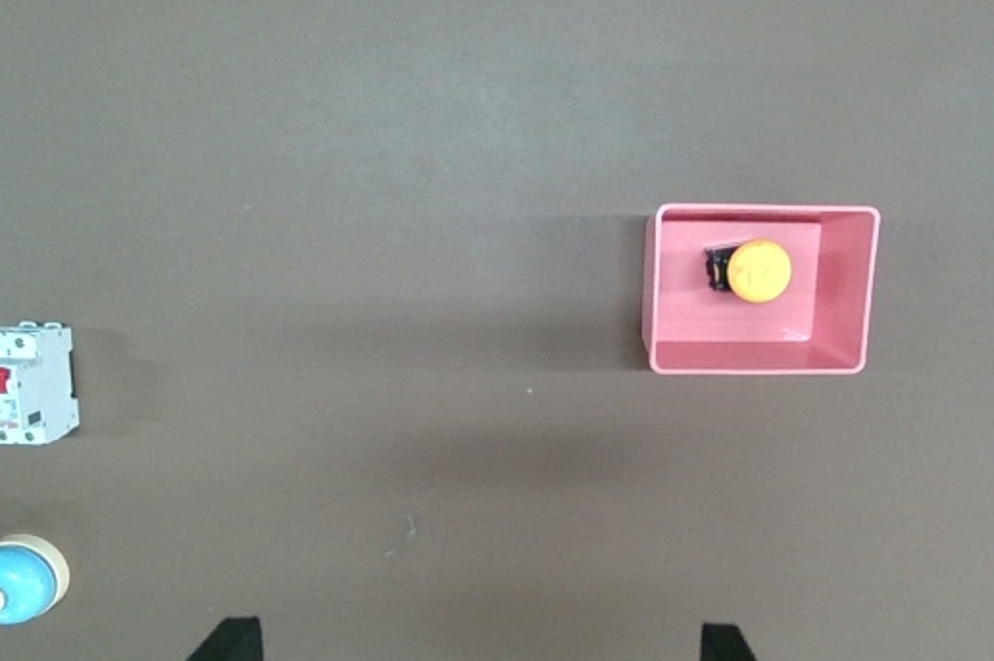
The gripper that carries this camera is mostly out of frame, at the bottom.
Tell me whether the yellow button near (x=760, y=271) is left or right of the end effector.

Going by the photo, right.

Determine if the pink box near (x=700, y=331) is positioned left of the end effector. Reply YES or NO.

NO.

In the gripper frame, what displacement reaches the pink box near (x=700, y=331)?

Using the gripper's own axes, the move from the fingertips to the pink box near (x=700, y=331) is 137 millimeters to the right, 44 millimeters up and 399 millimeters forward.

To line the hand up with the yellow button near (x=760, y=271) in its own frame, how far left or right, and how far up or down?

It's 151 millimeters to the right and 87 millimeters up.

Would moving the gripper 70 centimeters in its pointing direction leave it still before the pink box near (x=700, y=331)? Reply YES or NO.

NO.

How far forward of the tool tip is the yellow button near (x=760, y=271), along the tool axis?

About 306 millimeters.

